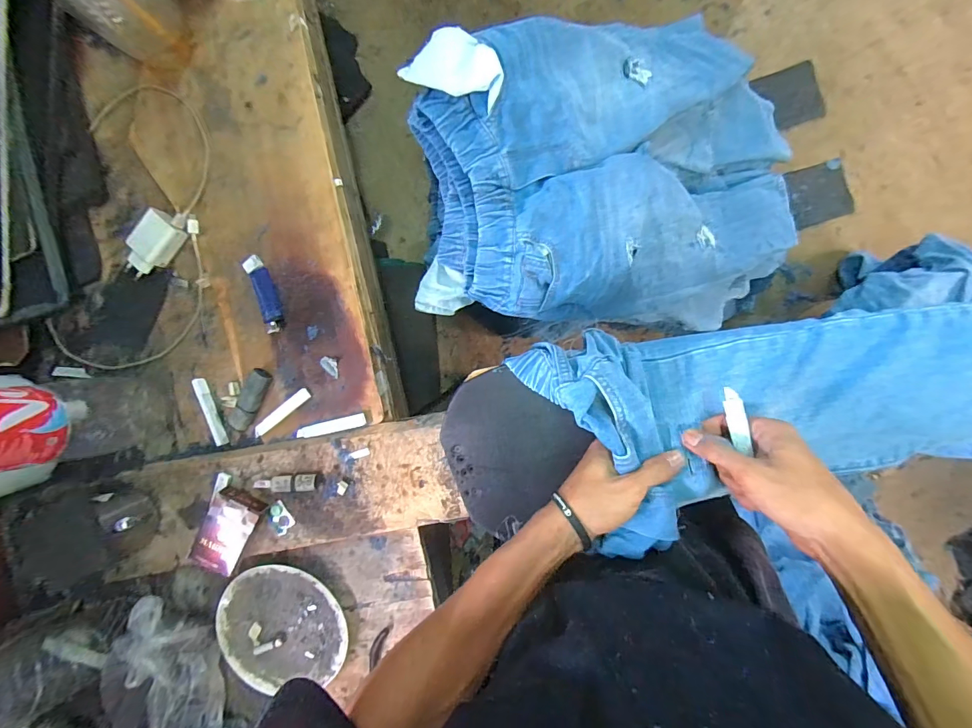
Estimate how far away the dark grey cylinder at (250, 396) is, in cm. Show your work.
Edge pixels: (262, 369), (235, 430)
Physical size ~ 8.6 cm
Size in the image = sqrt((262 - 235)**2 + (430 - 369)**2) = 67 px
Focal length ~ 410 px
Depth = focal length * physical size / size in the image = 410 * 8.6 / 67 = 52.6 cm
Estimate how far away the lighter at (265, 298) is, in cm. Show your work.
Edge pixels: (251, 255), (280, 330)
Physical size ~ 10.2 cm
Size in the image = sqrt((280 - 251)**2 + (330 - 255)**2) = 80 px
Depth = focal length * physical size / size in the image = 410 * 10.2 / 80 = 52.3 cm
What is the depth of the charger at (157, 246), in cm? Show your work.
Edge pixels: (182, 216), (137, 276)
Physical size ~ 9.6 cm
Size in the image = sqrt((182 - 137)**2 + (276 - 216)**2) = 75 px
Depth = focal length * physical size / size in the image = 410 * 9.6 / 75 = 52.5 cm
